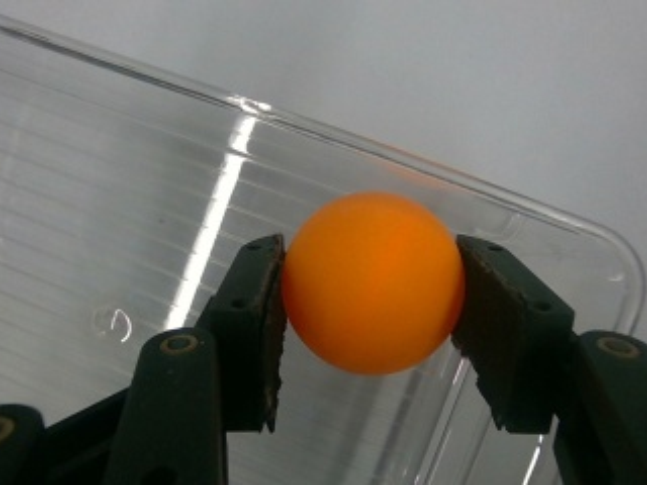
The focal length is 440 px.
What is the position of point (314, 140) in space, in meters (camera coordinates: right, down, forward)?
(-0.003, -0.037, 0.160)

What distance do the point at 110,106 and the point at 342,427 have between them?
0.150 metres

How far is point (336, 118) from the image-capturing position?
0.159 metres

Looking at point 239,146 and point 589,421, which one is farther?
point 239,146

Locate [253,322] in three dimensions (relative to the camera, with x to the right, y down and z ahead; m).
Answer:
(-0.011, 0.013, 0.070)

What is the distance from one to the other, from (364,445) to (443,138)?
0.376 ft

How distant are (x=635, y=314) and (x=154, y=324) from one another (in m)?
0.173

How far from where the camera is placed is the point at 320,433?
0.529 ft

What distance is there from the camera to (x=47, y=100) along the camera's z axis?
0.172 metres

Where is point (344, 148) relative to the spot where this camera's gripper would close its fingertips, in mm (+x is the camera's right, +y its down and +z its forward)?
(-4, -42, 46)

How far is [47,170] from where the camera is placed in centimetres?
17.3

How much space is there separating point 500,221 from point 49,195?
0.171m

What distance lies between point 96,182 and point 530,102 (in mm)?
163

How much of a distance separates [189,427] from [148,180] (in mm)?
134

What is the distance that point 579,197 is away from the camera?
0.149 metres

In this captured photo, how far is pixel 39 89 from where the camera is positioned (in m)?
0.173

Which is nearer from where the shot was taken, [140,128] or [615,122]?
[615,122]

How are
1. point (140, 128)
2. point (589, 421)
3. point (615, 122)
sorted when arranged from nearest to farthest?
point (589, 421), point (615, 122), point (140, 128)

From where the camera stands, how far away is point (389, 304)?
2.77 inches

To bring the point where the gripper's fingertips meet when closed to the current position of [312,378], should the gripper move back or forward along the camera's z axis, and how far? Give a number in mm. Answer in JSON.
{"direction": "forward", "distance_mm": 48}

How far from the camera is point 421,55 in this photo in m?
0.155

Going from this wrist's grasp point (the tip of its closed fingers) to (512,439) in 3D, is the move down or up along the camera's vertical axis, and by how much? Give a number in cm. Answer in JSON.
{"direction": "down", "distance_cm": 6.2}

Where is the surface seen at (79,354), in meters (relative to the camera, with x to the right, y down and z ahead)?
(-0.095, 0.044, 0.173)

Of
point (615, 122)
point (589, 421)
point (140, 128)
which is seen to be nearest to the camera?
point (589, 421)

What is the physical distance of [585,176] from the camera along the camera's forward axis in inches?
5.86

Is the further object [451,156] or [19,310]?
[19,310]

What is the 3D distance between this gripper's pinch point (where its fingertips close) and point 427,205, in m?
0.054
